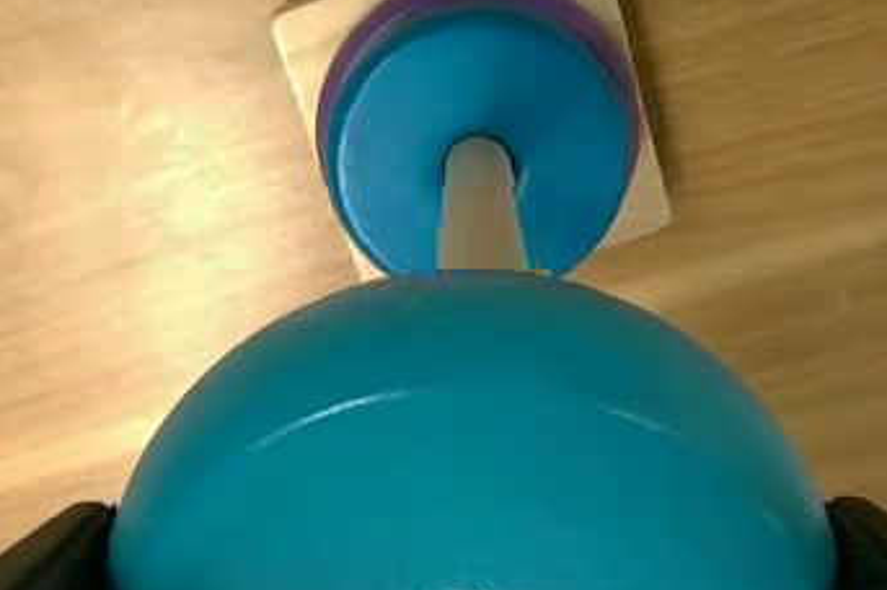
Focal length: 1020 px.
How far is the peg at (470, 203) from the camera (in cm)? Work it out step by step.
True size: about 1.2 cm
Opposite edges: (443, 203), (513, 203)
Apparent size = 513 - 443 = 70 px
Depth = focal length * true size / apparent size = 1020 * 1.2 / 70 = 17.5 cm
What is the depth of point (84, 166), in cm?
28.0
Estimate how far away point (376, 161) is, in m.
0.225
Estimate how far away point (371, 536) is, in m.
0.077
